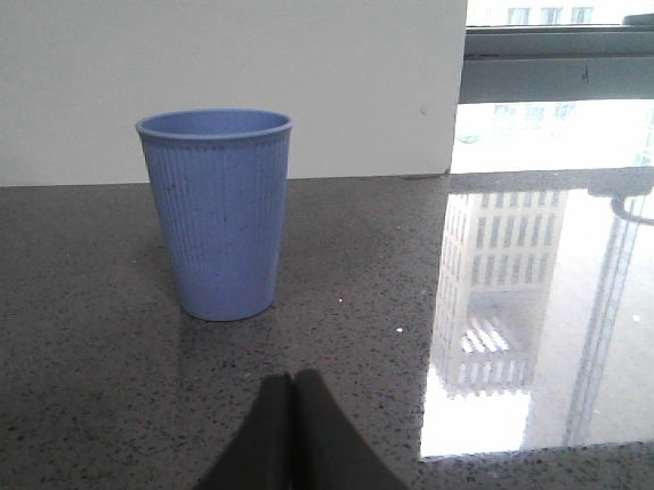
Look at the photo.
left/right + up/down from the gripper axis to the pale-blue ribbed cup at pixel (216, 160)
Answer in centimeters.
3.6 left; 2.3 up
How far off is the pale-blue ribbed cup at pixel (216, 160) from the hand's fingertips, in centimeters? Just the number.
17.2
